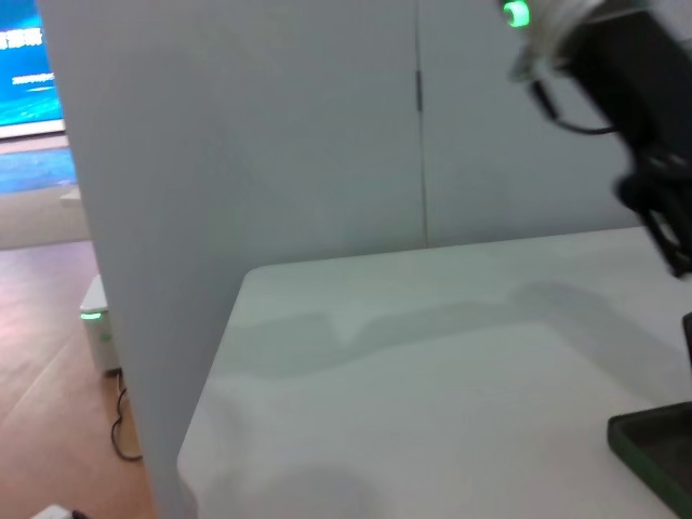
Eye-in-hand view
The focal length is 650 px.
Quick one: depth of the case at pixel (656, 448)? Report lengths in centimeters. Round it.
37 cm

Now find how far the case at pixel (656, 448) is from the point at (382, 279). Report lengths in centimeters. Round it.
35 cm

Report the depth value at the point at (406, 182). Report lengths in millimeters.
769 mm

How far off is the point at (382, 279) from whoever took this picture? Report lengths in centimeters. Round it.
68 cm

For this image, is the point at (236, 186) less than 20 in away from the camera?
No

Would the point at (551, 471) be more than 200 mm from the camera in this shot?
Yes

